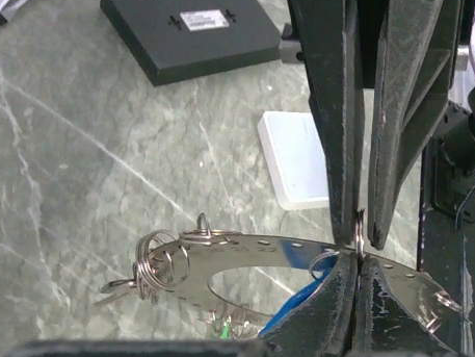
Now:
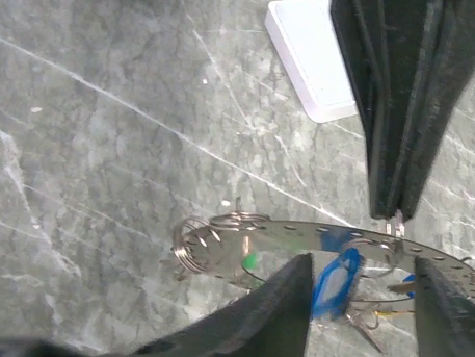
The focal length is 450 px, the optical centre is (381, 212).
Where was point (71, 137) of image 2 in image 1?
[86, 192]
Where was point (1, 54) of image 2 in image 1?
[45, 120]
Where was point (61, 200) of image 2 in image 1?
[67, 241]
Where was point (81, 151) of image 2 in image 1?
[92, 204]
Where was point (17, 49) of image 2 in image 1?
[59, 117]
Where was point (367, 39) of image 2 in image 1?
moved
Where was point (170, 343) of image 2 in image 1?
on the gripper
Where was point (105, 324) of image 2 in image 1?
hidden
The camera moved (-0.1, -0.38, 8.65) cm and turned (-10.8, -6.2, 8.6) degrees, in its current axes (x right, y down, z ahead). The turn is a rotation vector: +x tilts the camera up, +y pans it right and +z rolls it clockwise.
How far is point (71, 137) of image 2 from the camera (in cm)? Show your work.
Match in image 1: (86, 192)
Lens distortion: small
With the camera's turn undone = (86, 192) rotated by (10.8, 6.2, -8.6) degrees = (141, 149)
Parallax in x = 141 - 71 = 70 px
Pixels from centre = 141 - 381 = -240 px
Depth = (focal length * move right - pixels from centre * move ahead) / parallax = (450 * (-0.1) - (-240) * 8.65) / 70 = (-45 - (-2076)) / 70 = 2031 / 70 = 29.0 cm
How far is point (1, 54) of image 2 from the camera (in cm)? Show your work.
Match in image 1: (45, 120)
Lens distortion: too large to triangulate
Depth: about 28.9 cm
